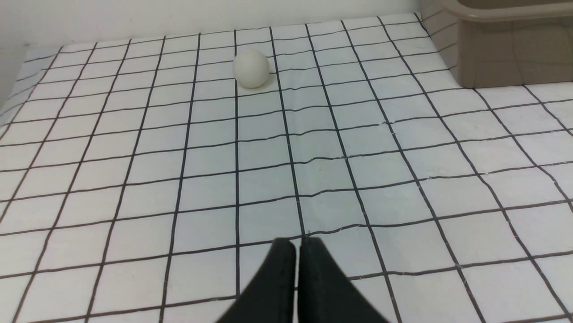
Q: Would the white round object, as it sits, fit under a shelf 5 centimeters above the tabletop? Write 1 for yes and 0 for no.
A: 1
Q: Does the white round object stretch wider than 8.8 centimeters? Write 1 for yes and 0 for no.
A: 0
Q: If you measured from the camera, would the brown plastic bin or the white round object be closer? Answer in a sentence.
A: For the brown plastic bin versus the white round object, closer to the camera is the brown plastic bin.
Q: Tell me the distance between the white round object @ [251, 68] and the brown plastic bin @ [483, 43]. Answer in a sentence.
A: The distance from the white round object @ [251, 68] to the brown plastic bin @ [483, 43] is 22 centimeters.
